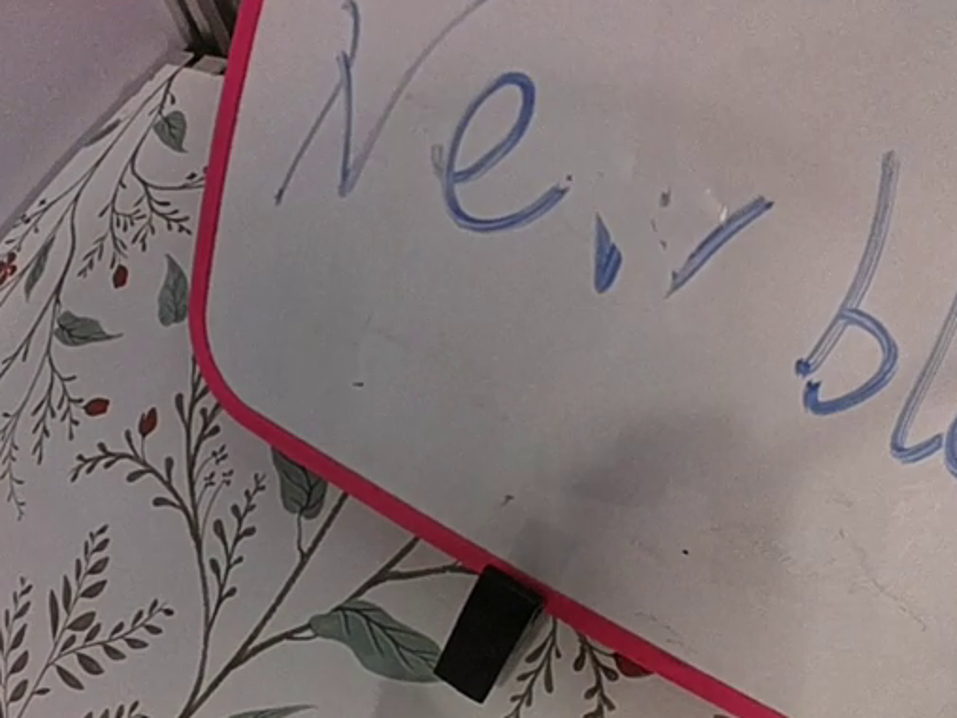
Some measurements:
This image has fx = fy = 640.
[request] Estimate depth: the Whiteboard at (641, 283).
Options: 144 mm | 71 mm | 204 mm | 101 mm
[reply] 101 mm
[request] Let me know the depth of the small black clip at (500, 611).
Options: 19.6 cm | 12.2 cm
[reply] 12.2 cm
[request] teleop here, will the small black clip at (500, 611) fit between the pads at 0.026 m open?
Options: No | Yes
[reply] Yes
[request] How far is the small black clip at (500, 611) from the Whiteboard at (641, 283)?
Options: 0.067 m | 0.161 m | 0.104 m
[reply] 0.067 m
